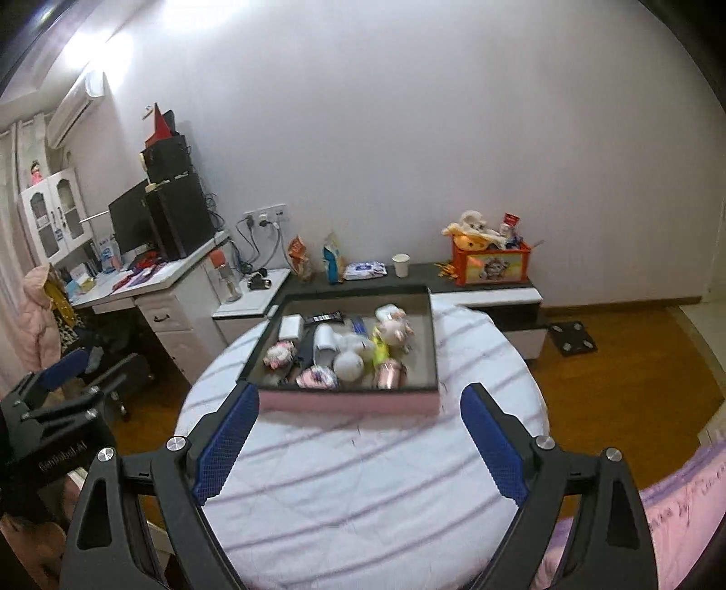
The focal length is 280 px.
**Question:** what is distance of the tray located at (349, 404) to the camera
**Answer:** 346 mm

**Question:** what is distance of the rose-gold can located at (389, 373) to the camera
**Answer:** 357 mm

**Question:** what is distance of the surface at (488, 444) to the camera
**Answer:** 82 mm

